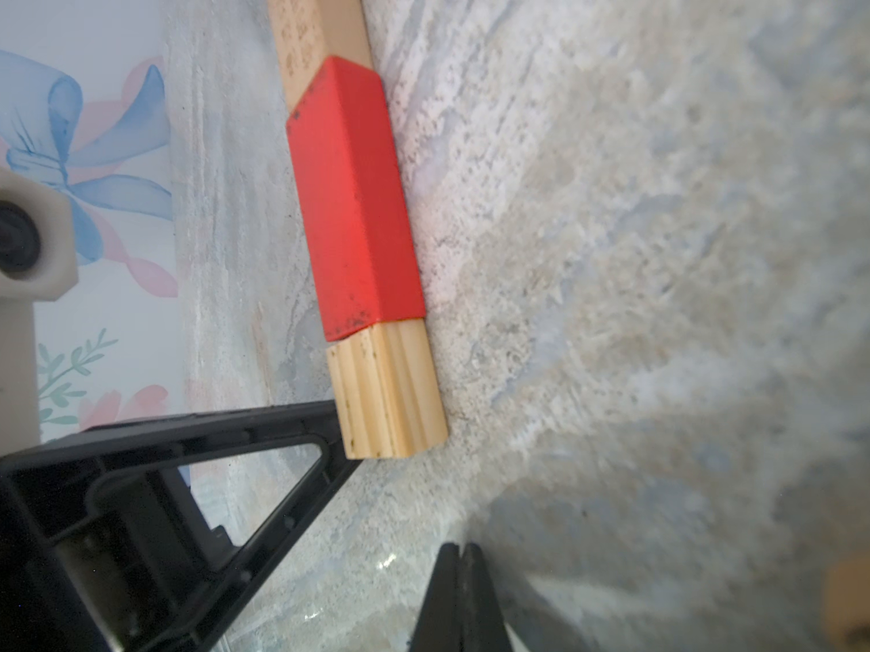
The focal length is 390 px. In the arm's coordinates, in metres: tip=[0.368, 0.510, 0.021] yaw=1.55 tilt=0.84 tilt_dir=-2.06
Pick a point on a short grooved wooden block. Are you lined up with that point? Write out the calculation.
Short grooved wooden block: pixel (380, 365)
Going straight down, the gripper lands at: (475, 559)
Gap right in the picture ~ -0.017 m
Gap up in the picture ~ 0.046 m
Picture right, in the arm's axes = (cos(yaw), sin(yaw)) = (cos(1.55), sin(1.55)) = (0.021, 1.000)
Picture up, in the arm's axes = (-sin(yaw), cos(yaw)) = (-1.000, 0.021)
Move = gap right * picture right + gap up * picture up = -0.017 * (0.021, 1.000) + 0.046 * (-1.000, 0.021) = (-0.046, -0.016) m
Target = tip + move = (0.368, 0.510) + (-0.046, -0.016) = (0.322, 0.494) m
Distance to move = sqrt((-0.046)**2 + (-0.016)**2) = 0.049 m
Lined up (within 0.02 m)? 0.049 >= 0.02, so no
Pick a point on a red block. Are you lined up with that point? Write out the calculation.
Red block: pixel (337, 125)
Going straight down, the gripper lands at: (475, 559)
Gap right in the picture ~ -0.029 m
Gap up in the picture ~ 0.098 m
Picture right, in the arm's axes = (cos(yaw), sin(yaw)) = (cos(1.55), sin(1.55)) = (0.021, 1.000)
Picture up, in the arm's axes = (-sin(yaw), cos(yaw)) = (-1.000, 0.021)
Move = gap right * picture right + gap up * picture up = -0.029 * (0.021, 1.000) + 0.098 * (-1.000, 0.021) = (-0.099, -0.027) m
Target = tip + move = (0.368, 0.510) + (-0.099, -0.027) = (0.269, 0.483) m
Distance to move = sqrt((-0.099)**2 + (-0.027)**2) = 0.103 m
Lined up (within 0.02 m)? 0.103 >= 0.02, so no
